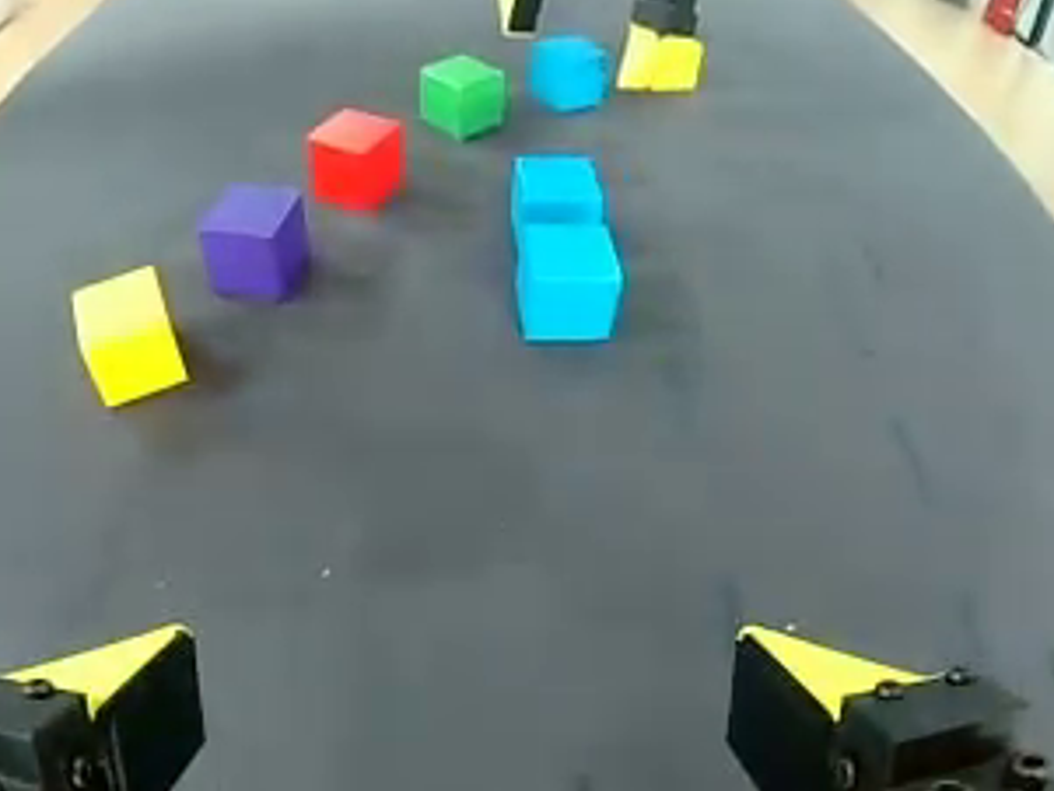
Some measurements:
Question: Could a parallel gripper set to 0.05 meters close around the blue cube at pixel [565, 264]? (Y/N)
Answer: Y

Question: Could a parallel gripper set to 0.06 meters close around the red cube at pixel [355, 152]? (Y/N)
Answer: Y

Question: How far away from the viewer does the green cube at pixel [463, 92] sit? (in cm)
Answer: About 32.9 centimeters.

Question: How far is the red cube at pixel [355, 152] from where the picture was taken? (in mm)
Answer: Roughly 281 millimeters from the viewpoint.

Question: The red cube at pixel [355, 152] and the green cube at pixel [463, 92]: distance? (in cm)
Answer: I get 7.7 centimeters.

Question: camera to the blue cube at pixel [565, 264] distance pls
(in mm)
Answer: About 242 millimeters.

